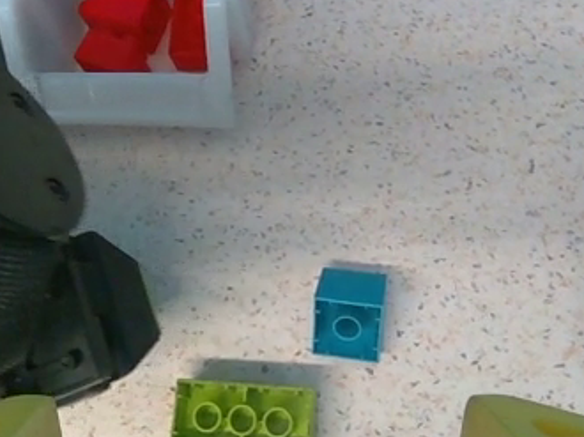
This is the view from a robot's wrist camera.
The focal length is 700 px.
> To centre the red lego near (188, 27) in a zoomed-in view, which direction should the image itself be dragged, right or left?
Right
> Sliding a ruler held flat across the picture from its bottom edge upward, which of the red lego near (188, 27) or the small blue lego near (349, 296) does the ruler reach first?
The small blue lego
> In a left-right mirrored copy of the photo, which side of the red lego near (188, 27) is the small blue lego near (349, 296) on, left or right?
Left
